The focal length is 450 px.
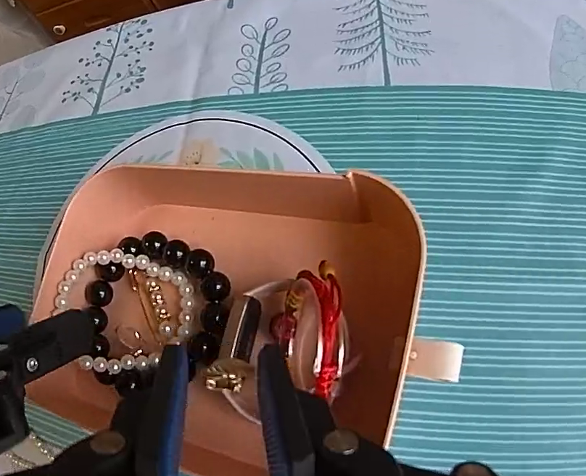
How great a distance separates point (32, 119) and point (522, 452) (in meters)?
0.411

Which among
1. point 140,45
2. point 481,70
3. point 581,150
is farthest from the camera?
point 140,45

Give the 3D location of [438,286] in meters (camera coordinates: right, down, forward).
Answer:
(0.069, 0.022, 0.200)

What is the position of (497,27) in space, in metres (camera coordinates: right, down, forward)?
(0.137, -0.132, 0.242)

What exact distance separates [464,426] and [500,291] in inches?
2.48

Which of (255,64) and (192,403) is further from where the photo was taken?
(255,64)

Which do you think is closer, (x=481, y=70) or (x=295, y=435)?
(x=295, y=435)

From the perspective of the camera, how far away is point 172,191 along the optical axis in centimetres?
22.7

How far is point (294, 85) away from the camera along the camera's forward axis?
26.1 centimetres

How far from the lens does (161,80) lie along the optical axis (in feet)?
0.960

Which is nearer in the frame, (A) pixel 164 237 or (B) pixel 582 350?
(B) pixel 582 350

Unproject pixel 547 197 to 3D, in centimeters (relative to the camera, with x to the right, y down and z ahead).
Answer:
(13.1, -2.1, 20.0)

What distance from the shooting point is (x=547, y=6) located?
23.8 cm

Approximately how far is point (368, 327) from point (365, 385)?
0.087 ft

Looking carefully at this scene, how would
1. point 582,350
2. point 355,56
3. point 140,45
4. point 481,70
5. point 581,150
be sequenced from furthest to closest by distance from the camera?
1. point 140,45
2. point 355,56
3. point 481,70
4. point 581,150
5. point 582,350

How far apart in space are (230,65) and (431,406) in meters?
0.238

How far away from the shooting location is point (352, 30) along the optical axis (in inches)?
10.49

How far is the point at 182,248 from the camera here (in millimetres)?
224

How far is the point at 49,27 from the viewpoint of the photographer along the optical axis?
95.3 cm

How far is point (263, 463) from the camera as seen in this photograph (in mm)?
184

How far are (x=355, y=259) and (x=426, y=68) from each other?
4.93 inches

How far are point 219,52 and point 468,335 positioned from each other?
9.36 inches

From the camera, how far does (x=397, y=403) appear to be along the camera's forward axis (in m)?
0.140
